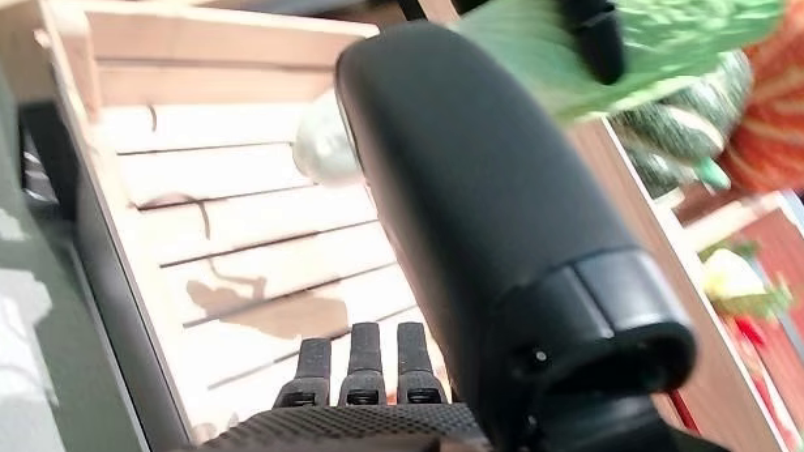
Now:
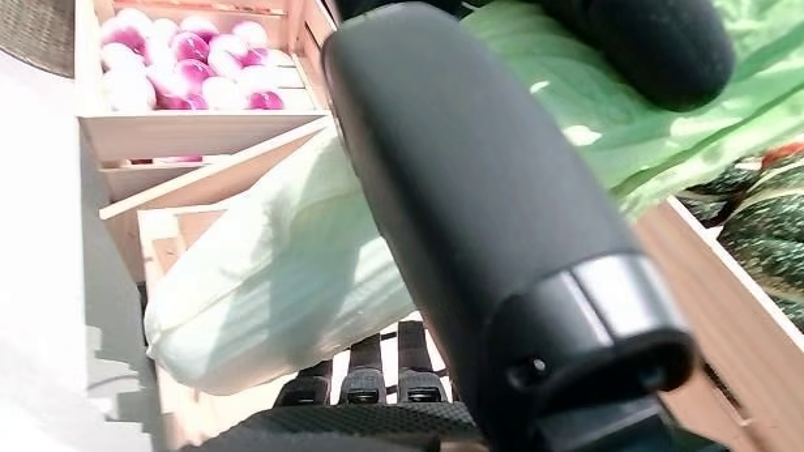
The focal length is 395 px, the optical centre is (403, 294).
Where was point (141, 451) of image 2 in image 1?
[37, 299]
